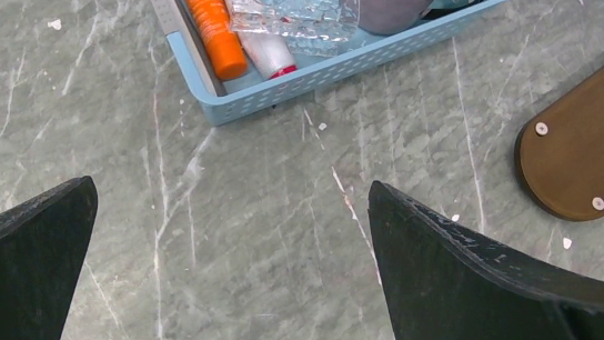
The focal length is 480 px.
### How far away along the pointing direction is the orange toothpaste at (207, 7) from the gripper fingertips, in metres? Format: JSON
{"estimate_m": 0.276}

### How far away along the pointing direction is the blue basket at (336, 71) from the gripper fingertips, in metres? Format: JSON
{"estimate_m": 0.214}

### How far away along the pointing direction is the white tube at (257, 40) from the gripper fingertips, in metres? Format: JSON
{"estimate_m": 0.247}

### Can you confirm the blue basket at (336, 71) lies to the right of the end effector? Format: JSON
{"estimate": true}

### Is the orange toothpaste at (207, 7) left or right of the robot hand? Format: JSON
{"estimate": "left"}

